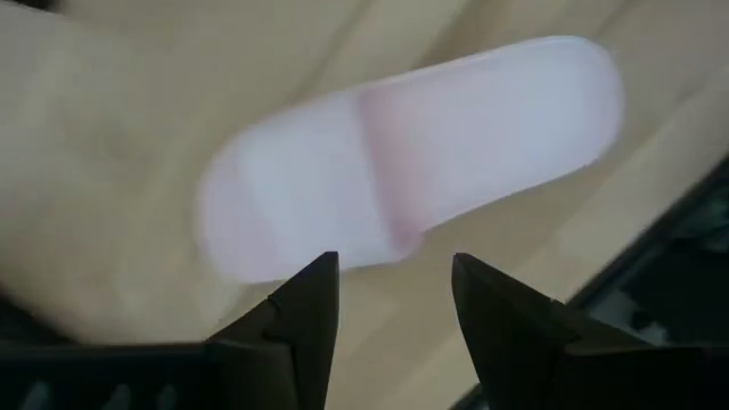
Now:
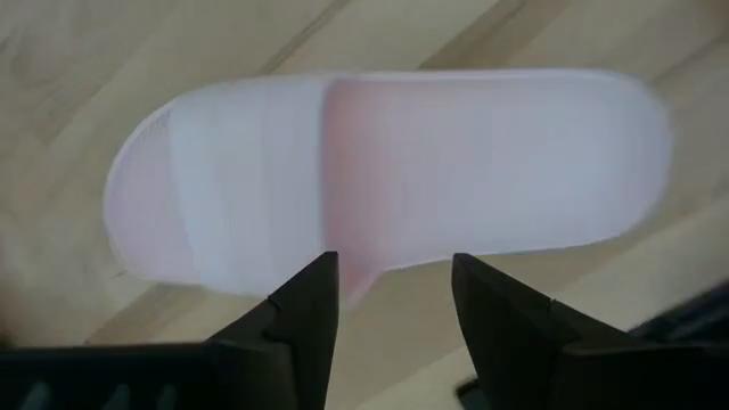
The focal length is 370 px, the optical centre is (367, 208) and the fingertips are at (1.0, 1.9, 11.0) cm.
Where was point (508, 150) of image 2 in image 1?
[500, 112]
